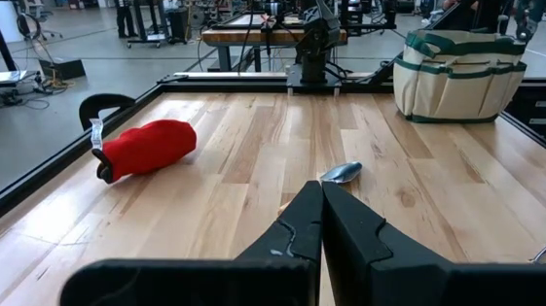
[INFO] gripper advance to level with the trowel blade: 28 cm
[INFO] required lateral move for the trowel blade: Right
